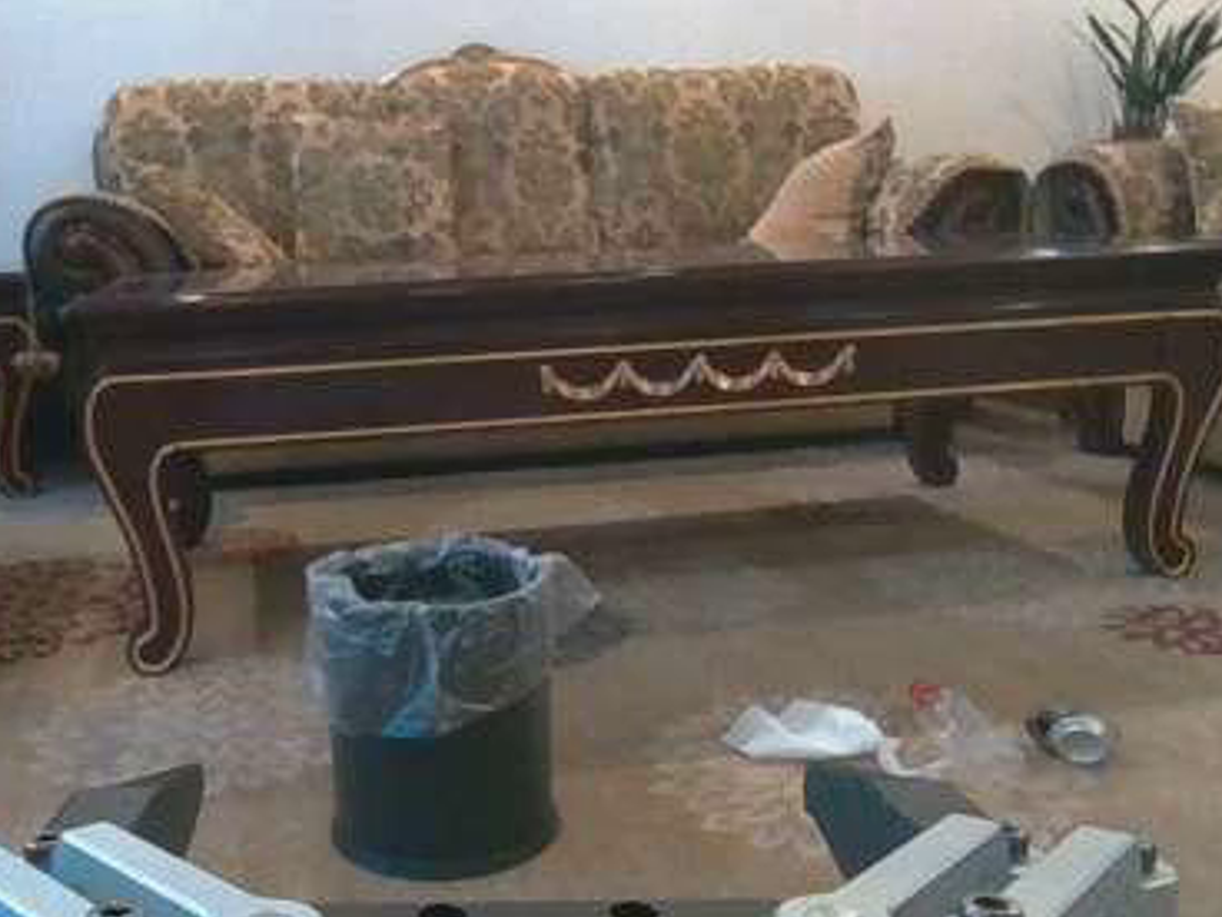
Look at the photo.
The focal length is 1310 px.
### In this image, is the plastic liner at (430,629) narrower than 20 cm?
no

